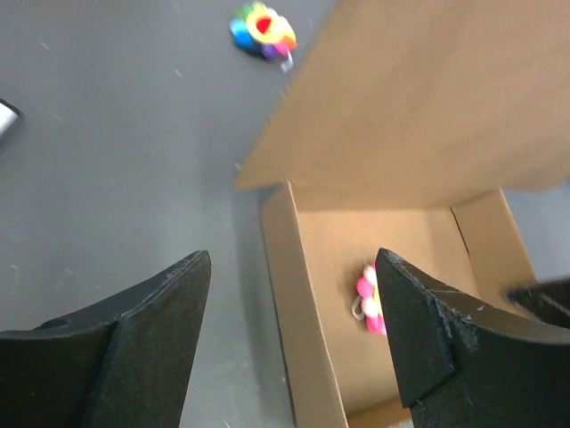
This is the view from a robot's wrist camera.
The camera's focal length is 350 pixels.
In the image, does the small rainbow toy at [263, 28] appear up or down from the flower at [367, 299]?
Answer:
up
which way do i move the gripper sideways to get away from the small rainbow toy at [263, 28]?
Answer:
right
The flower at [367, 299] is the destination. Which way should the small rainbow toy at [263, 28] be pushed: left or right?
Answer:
right
